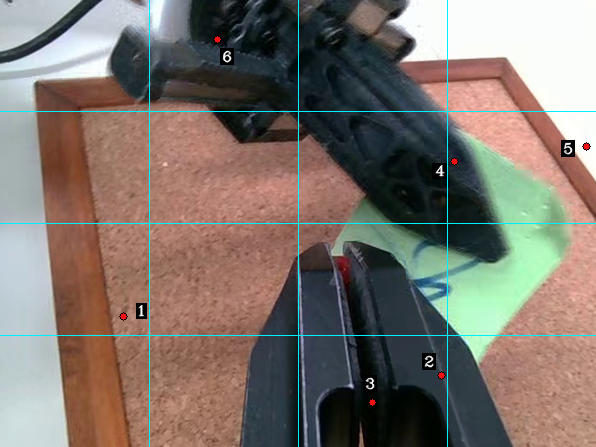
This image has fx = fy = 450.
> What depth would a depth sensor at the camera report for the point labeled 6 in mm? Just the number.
129
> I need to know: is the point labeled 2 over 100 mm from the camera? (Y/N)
N
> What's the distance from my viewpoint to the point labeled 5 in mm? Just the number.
303
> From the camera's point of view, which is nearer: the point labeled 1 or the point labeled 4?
point labeled 4
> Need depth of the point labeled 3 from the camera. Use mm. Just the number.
64
